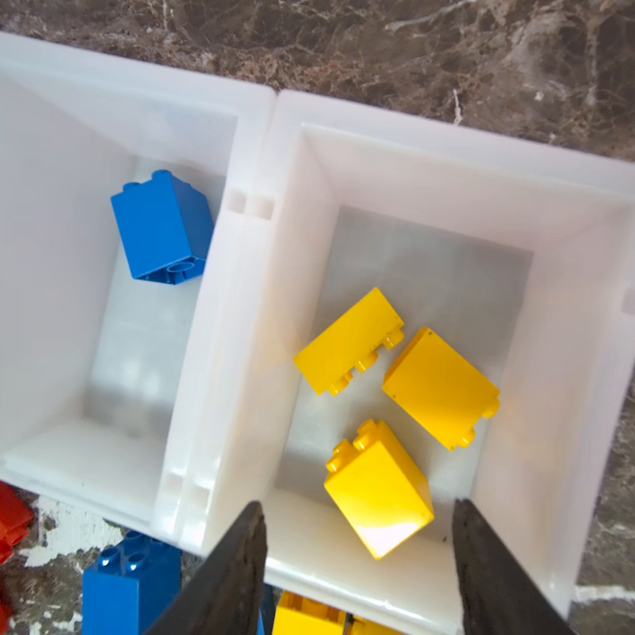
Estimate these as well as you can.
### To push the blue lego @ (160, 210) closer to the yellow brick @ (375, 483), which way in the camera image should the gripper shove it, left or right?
Right.

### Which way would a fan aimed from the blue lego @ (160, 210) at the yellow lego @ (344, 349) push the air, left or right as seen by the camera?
Right.

